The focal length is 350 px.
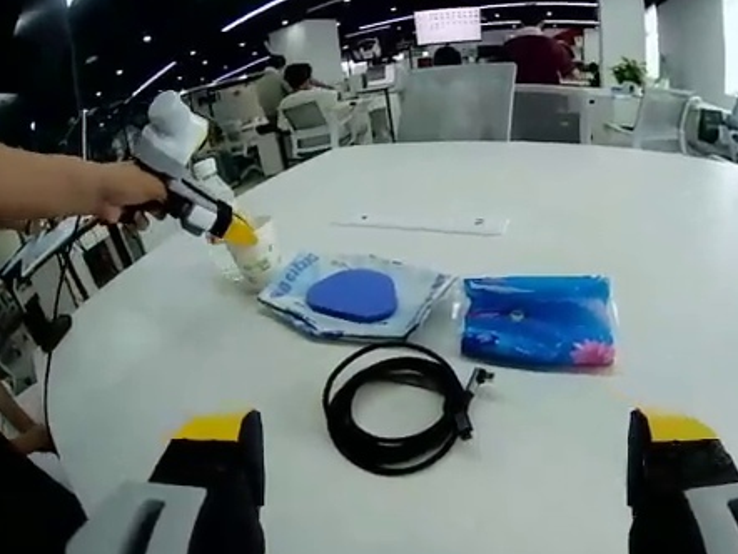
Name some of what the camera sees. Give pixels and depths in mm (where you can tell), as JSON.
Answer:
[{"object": "clear packet", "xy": [309, 276]}, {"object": "blue flowered pack", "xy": [538, 317], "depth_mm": 277}, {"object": "cable", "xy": [396, 406]}, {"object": "cup", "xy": [254, 257], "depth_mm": 458}]

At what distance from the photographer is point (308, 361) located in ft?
1.118

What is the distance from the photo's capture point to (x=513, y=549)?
0.505 ft

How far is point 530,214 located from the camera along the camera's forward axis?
510mm

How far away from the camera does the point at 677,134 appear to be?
1522 mm

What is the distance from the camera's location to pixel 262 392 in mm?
315

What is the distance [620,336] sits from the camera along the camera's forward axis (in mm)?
267

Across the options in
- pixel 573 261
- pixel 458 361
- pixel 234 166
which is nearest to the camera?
pixel 458 361

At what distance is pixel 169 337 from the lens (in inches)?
16.62

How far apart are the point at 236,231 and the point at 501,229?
360 millimetres

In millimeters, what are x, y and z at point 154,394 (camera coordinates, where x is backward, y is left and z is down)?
(-334, 250, 133)

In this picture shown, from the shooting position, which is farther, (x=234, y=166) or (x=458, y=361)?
(x=234, y=166)

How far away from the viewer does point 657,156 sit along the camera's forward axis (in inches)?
27.00

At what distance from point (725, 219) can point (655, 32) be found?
5.141m

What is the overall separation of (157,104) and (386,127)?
3469 mm

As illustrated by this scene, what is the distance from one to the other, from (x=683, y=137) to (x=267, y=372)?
8.798ft

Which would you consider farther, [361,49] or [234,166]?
[234,166]

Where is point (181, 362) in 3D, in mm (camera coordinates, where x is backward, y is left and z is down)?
(-373, 229, 103)
